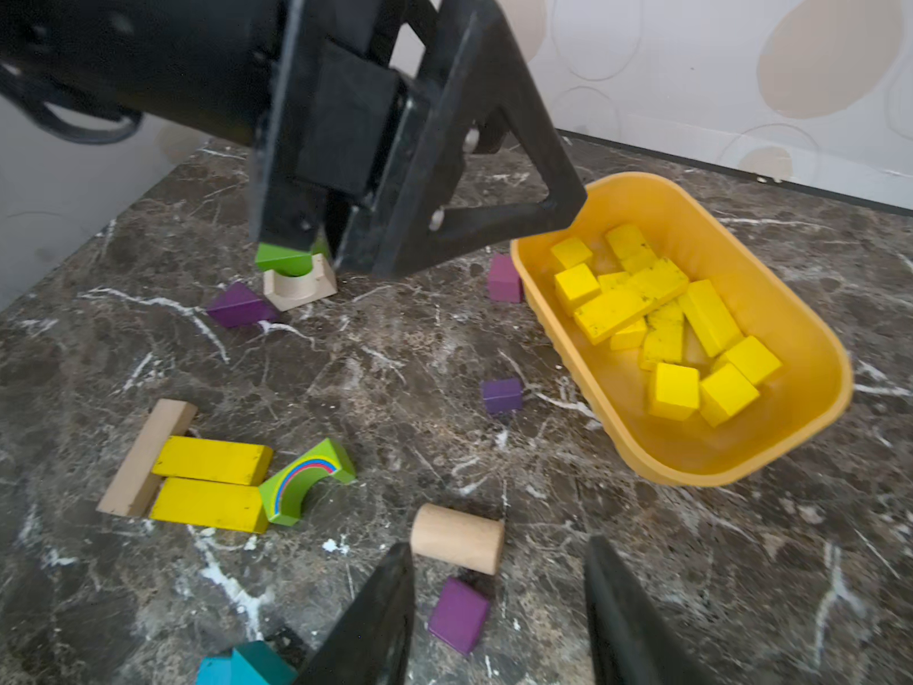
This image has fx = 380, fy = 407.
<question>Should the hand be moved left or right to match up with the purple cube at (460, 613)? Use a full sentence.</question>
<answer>Compared with the jaws, the purple cube at (460, 613) is off to the left.</answer>
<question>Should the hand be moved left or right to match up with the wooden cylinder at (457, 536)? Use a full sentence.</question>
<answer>Compared with the jaws, the wooden cylinder at (457, 536) is off to the left.</answer>
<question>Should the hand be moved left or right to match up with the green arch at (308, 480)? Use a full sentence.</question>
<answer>Compared with the jaws, the green arch at (308, 480) is off to the left.</answer>
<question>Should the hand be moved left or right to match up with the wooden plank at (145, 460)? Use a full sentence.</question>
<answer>Compared with the jaws, the wooden plank at (145, 460) is off to the left.</answer>
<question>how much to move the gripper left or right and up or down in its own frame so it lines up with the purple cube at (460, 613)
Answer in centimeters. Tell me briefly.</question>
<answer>Go 2.4 centimeters to the left and 15.7 centimeters down.</answer>
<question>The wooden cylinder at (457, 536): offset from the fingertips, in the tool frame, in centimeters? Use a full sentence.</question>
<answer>Move the gripper 2.8 centimeters to the left, 13.6 centimeters down and 11.1 centimeters forward.</answer>
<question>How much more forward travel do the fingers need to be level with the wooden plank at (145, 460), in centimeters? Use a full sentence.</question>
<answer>Looking down the gripper's axis, the fingertips are behind the wooden plank at (145, 460) by 17.7 centimeters.</answer>
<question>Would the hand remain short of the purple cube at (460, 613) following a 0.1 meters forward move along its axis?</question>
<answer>No.</answer>
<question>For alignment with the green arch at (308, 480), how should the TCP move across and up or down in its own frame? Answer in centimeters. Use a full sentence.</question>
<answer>The gripper should go 14.9 centimeters to the left and 13.7 centimeters down.</answer>
